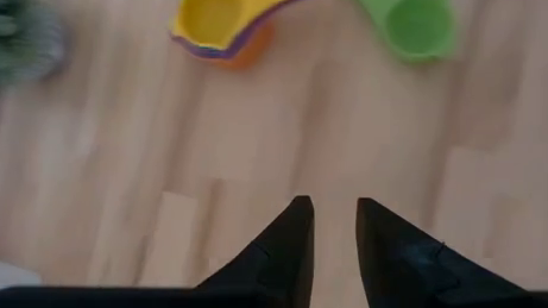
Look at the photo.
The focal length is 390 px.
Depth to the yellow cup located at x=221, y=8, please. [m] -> 0.364 meters
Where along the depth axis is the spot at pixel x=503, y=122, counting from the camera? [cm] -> 33.1 centimeters
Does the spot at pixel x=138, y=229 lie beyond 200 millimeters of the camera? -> yes
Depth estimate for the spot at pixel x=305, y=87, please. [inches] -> 15.1 inches
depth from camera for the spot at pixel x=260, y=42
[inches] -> 15.3 inches
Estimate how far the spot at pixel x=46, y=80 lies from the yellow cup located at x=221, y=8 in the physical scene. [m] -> 0.246 meters
